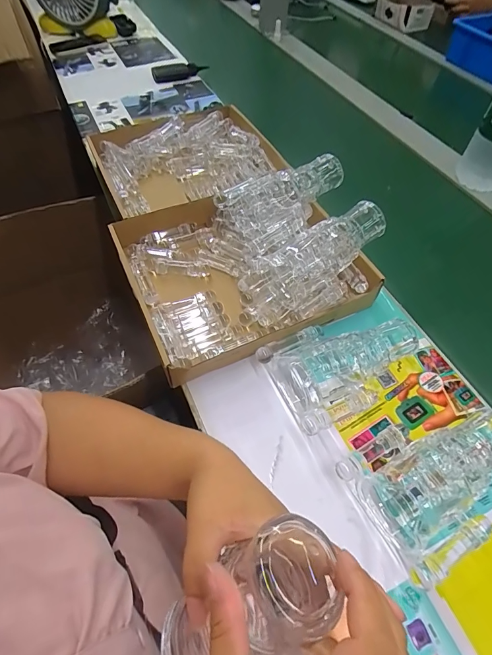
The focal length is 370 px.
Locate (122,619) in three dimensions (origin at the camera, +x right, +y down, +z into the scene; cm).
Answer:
(-8.7, 20.5, 25.9)

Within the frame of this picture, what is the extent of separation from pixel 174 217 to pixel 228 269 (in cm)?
13.1

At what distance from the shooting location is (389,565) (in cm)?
36.2

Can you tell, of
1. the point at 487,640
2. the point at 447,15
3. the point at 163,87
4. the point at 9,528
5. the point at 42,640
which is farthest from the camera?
the point at 447,15

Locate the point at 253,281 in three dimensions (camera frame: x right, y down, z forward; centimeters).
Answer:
(1.1, -7.0, 55.4)

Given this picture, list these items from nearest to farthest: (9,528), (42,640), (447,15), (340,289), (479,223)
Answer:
(42,640) → (9,528) → (340,289) → (479,223) → (447,15)

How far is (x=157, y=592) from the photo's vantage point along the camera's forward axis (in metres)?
0.39

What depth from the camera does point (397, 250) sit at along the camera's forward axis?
0.79m

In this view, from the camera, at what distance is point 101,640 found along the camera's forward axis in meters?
0.23

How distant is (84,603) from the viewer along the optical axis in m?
0.23

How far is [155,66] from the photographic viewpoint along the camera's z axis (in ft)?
3.24

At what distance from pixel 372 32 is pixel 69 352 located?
147.4 cm

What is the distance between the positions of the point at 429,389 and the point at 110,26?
139.2 centimetres

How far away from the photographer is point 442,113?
128.8 cm

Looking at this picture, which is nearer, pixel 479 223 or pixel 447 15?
pixel 479 223

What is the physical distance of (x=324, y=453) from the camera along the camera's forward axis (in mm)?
425

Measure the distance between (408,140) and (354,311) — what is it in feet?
2.06

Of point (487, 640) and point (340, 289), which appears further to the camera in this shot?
point (340, 289)

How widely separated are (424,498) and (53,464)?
349 mm

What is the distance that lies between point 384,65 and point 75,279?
1.36m

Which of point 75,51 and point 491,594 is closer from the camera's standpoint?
point 491,594

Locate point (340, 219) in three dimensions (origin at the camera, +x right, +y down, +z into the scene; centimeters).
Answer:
(12.7, -14.5, 49.4)

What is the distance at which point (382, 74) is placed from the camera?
142.8 cm
